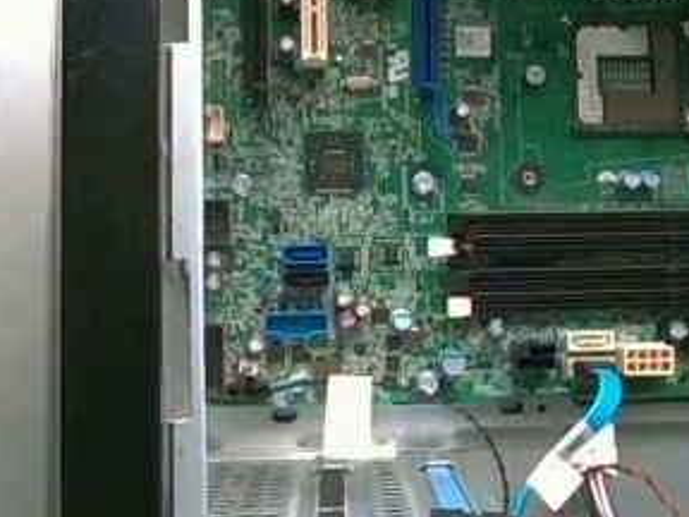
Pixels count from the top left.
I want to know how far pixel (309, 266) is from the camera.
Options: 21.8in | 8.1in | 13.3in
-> 13.3in
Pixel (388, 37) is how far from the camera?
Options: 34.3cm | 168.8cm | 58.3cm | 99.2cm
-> 34.3cm
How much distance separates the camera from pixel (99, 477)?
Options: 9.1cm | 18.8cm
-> 18.8cm
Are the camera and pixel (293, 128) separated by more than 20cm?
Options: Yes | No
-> Yes
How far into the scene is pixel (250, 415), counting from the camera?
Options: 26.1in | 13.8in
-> 13.8in
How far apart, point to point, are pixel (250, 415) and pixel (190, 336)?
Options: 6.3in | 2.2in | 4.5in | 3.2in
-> 6.3in
